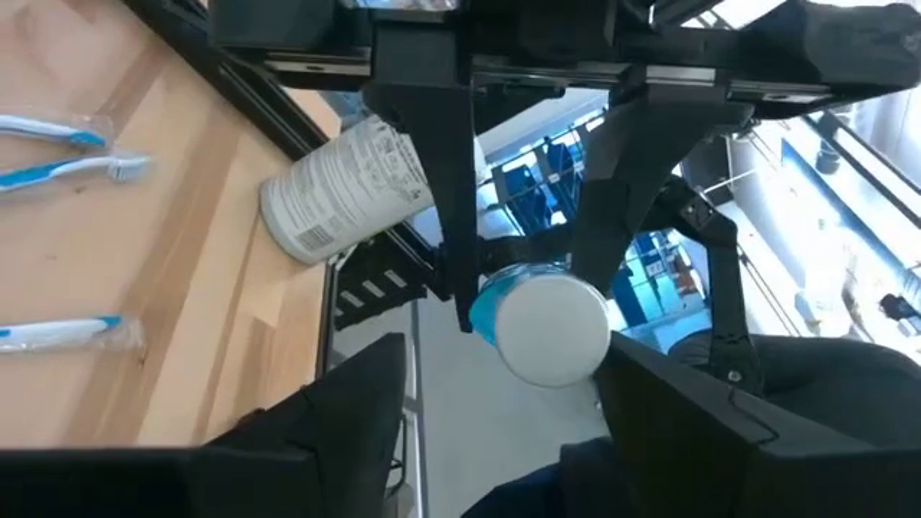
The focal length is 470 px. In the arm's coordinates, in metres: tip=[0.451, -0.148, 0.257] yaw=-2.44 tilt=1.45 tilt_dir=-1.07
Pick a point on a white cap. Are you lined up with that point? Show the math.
White cap: at (551, 318)
Where the gripper would land if it went straight down: (499, 347)
Gap right in the image ≈ -0.008 m, ignoring height (the point only appears right of the landing spot because of the viewpoint)
Gap up in the image ≈ -0.008 m, ignoring height (the point only appears above the landing spot because of the viewpoint)
Image right, in the arm's axes = (cos(yaw), sin(yaw)) = (cos(-2.44), sin(-2.44)) = (-0.764, -0.645)
Image up, in the arm's axes = (-sin(yaw), cos(yaw)) = (0.645, -0.764)
Move = gap right × image right + gap up × image up = -0.008 × (-0.764, -0.645) + (-0.008) × (0.645, -0.764) = (0.001, 0.011) m
Goal = tip + move = (0.451, -0.148) + (0.001, 0.011) = (0.452, -0.137) m
Length of the move = √(0.001² + 0.011²) = 0.011 m
Lined up (within 0.02 m)? 0.011 < 0.02, so yes
